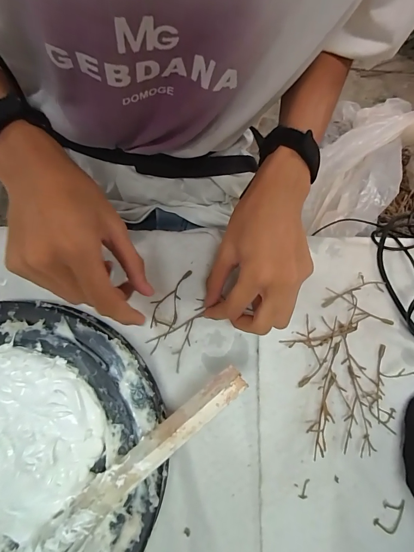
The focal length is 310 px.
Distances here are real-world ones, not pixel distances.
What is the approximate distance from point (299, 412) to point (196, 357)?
0.386ft

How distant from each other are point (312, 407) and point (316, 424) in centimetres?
1.6

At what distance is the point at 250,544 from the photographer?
0.291 meters

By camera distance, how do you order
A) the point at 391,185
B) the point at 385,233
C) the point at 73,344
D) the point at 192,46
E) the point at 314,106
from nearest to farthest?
1. the point at 192,46
2. the point at 73,344
3. the point at 314,106
4. the point at 385,233
5. the point at 391,185

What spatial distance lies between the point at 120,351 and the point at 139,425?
65 millimetres

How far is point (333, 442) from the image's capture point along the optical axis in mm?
315

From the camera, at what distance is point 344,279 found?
0.362 meters

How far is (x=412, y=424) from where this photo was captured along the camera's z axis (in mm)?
321

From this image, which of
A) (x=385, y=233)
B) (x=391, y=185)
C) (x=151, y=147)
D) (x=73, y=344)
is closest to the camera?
(x=73, y=344)

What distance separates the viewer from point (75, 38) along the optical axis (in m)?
0.221

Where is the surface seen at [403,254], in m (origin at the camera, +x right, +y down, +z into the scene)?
(0.233, -0.026, 0.371)

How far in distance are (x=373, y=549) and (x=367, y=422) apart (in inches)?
4.42

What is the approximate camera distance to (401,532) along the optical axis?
11.87 inches

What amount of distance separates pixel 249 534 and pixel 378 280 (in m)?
0.295

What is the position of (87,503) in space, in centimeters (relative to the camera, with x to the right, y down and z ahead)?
(-8.9, 17.1, 23.4)

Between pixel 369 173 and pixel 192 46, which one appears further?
pixel 369 173

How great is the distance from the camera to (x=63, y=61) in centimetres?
24.5

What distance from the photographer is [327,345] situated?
13.17 inches

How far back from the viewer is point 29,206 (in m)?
0.220

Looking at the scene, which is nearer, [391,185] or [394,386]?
[394,386]

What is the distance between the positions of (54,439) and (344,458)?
270 millimetres

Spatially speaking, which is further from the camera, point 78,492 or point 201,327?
point 201,327

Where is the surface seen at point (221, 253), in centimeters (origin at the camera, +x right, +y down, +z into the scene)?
(1.4, -2.1, 29.8)
